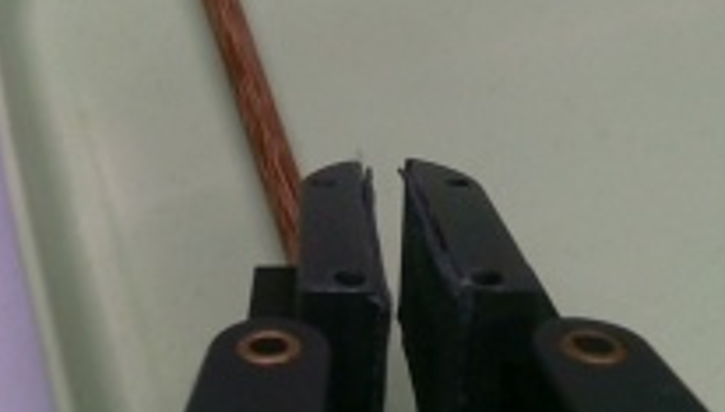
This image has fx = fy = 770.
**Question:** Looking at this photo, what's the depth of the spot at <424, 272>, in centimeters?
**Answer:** 8.8 cm or so.

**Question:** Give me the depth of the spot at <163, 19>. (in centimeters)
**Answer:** That's 16.1 cm.

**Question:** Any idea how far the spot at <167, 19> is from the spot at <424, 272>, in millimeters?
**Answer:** It's about 101 mm.

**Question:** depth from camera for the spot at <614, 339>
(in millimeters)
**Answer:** About 73 mm from the camera.

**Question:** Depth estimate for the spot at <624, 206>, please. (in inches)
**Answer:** Somewhere near 5.8 in.

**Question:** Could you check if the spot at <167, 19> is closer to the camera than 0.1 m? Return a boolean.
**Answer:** False

